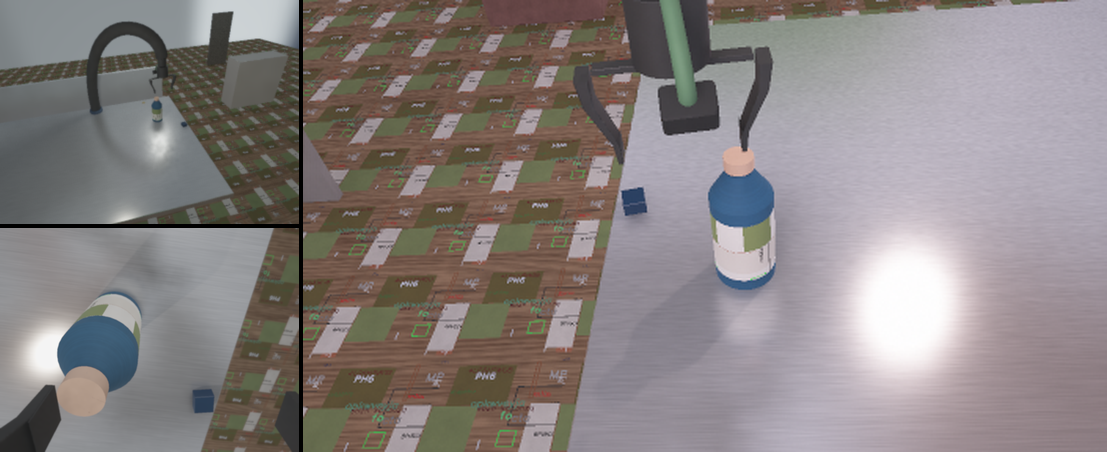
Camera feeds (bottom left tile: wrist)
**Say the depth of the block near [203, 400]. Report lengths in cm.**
31.2 centimeters or so.

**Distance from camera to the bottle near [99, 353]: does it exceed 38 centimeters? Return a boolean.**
false

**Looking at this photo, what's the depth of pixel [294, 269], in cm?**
100.8 centimeters or so.

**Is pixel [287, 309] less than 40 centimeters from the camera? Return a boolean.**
false

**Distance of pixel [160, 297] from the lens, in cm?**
Estimated at 26.8 centimeters.

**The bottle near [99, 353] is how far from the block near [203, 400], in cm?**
Straight line: 20.9 centimeters.

